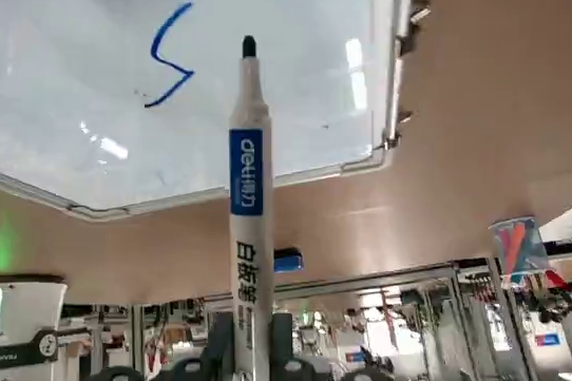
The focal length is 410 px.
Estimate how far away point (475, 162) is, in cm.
42.7
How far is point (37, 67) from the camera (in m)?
0.199
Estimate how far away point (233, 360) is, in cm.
14.0
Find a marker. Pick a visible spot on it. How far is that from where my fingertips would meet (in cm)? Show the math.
Where the fingertips would meet: pixel (255, 334), depth ≈ 15.6 cm
Marker: pixel (250, 227), depth ≈ 13.0 cm
Forward = object depth - fingertip depth = 13.0 - 15.6 = -2.6 cm
Right of the fingertips ≈ 0.0 cm
Down from the fingertips ≈ -4.2 cm
Straight-line distance = sqrt(forward^2 + right^2 + down^2) = sqrt((-2.6)^2 + 0.0^2 + (-4.2)^2) = 4.9 cm
